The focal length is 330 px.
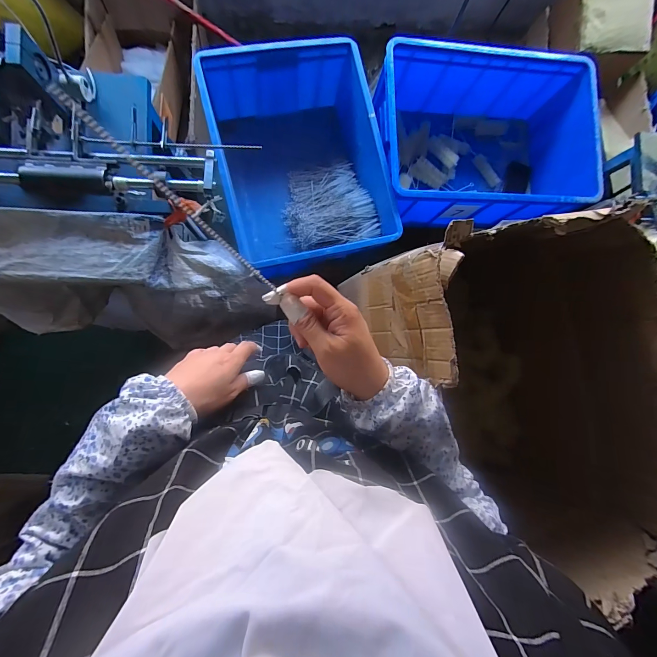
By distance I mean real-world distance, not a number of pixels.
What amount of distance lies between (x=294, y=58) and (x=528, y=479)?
1.20m

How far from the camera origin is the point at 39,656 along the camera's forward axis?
0.14 meters

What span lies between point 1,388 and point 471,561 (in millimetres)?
1665

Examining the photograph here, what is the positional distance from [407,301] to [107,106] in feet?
2.38

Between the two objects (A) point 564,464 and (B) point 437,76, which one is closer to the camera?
(A) point 564,464

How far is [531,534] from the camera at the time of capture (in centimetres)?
76.9

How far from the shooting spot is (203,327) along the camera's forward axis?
0.85 metres

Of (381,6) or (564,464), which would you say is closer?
(564,464)

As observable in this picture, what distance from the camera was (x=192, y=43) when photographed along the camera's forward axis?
102.9cm

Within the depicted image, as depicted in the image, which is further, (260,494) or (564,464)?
(564,464)

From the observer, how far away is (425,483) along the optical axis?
0.892ft

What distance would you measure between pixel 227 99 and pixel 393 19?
0.93 meters

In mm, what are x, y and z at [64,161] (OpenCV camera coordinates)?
(-435, -274, 540)

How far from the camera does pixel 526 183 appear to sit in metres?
1.09

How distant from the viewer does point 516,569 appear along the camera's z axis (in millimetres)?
193

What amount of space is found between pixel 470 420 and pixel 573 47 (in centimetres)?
118.9

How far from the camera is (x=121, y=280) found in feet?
2.11

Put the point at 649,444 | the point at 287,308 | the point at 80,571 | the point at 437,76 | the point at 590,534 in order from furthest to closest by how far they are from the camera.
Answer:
1. the point at 437,76
2. the point at 590,534
3. the point at 649,444
4. the point at 287,308
5. the point at 80,571

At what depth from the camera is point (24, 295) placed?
73.0 cm

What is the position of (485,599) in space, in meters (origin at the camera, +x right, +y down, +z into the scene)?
(0.085, 0.147, 0.178)

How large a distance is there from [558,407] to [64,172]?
1.05 m

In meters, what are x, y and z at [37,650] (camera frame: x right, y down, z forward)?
(-0.127, 0.140, 0.143)

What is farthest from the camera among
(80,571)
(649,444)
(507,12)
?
(507,12)
